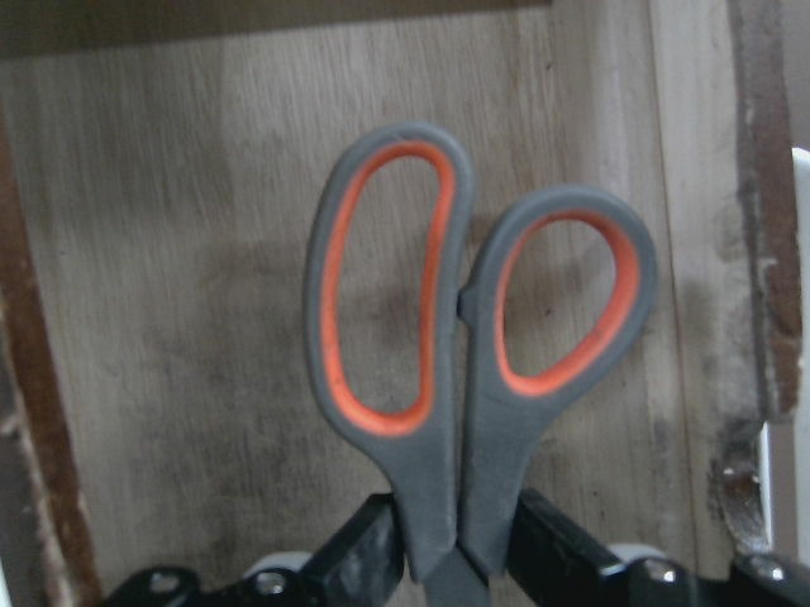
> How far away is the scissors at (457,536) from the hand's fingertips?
2.8 cm.
